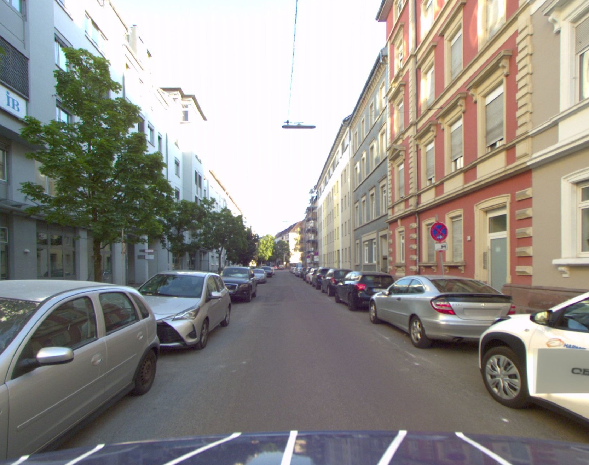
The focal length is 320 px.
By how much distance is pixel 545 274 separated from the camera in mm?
8304

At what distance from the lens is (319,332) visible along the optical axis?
8.03 m

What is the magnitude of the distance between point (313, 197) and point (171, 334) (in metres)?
56.9

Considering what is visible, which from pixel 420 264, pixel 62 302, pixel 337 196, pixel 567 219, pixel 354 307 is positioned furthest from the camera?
pixel 337 196

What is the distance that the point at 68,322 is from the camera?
2829 mm

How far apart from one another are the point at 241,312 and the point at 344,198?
25247mm

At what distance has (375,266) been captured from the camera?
23.4 metres

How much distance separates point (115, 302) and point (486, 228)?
11433 millimetres

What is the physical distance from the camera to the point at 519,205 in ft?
30.7

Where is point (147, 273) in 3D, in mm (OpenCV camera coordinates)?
(-11039, 3164, 24004)

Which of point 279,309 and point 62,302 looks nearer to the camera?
point 62,302

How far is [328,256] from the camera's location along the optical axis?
47554 millimetres

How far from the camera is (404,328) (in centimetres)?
641

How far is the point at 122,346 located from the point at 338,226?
35.9 m

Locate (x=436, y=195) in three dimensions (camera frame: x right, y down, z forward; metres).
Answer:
(6.28, -1.60, 14.51)

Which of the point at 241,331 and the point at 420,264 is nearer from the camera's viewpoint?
the point at 241,331

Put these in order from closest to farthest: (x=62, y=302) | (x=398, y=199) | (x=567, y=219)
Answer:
(x=62, y=302) < (x=567, y=219) < (x=398, y=199)

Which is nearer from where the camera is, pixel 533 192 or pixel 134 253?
pixel 533 192

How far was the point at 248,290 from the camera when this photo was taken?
14331 mm

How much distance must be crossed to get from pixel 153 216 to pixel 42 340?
9.68m

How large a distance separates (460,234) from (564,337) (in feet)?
35.4

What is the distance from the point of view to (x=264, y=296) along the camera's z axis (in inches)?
718

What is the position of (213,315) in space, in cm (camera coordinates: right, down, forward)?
(-178, 185, 697)
